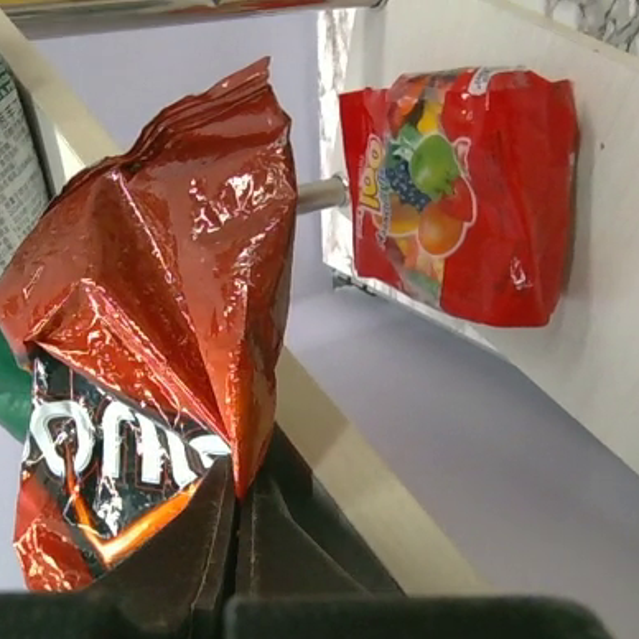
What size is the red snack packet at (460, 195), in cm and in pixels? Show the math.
Actual size: about 14.0 cm
Edges: (460, 71), (460, 317)
Size in the image = 317 - 71 = 246 px
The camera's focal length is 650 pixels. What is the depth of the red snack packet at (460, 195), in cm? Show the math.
Distance from the camera = focal length * actual size / size in the image = 650 * 14.0 / 246 = 37.0 cm
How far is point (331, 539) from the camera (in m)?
0.133
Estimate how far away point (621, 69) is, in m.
0.328
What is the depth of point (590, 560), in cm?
40.9
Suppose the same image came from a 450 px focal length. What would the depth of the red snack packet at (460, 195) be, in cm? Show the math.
Distance from the camera = focal length * actual size / size in the image = 450 * 14.0 / 246 = 25.6 cm
